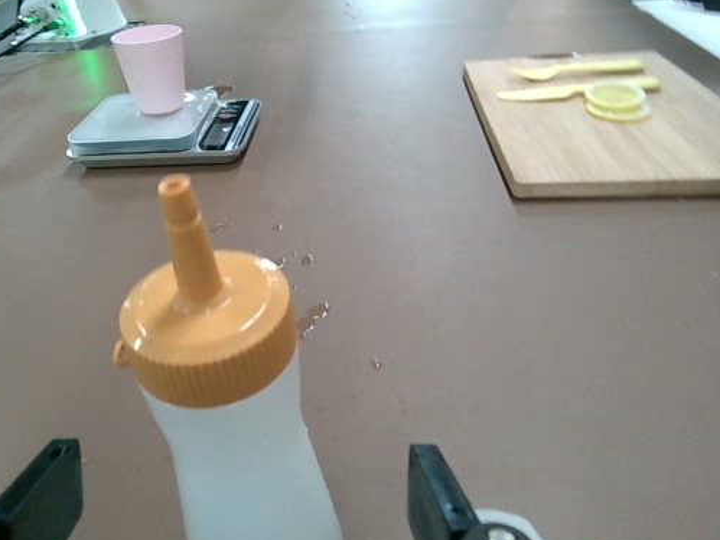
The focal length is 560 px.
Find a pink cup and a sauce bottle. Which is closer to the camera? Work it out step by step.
Pink cup: at (150, 64), depth ~ 58.7 cm
Sauce bottle: at (237, 458), depth ~ 17.6 cm
Comparison: 17.6 < 58.7
Closer to the camera: sauce bottle
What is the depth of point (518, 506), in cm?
26.8
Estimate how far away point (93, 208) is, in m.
0.548
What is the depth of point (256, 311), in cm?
16.0
